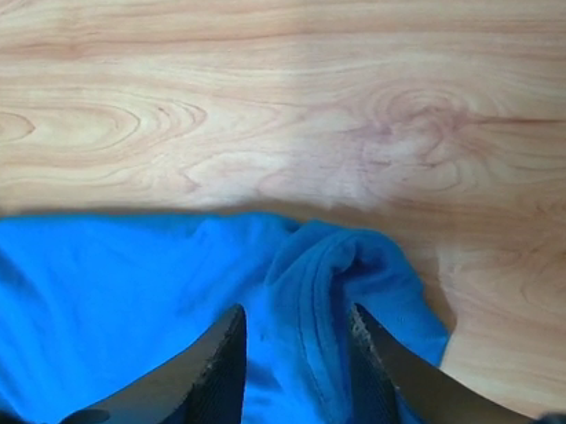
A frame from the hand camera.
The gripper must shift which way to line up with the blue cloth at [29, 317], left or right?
Left.
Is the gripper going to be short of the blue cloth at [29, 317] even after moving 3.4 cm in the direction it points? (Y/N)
Y.
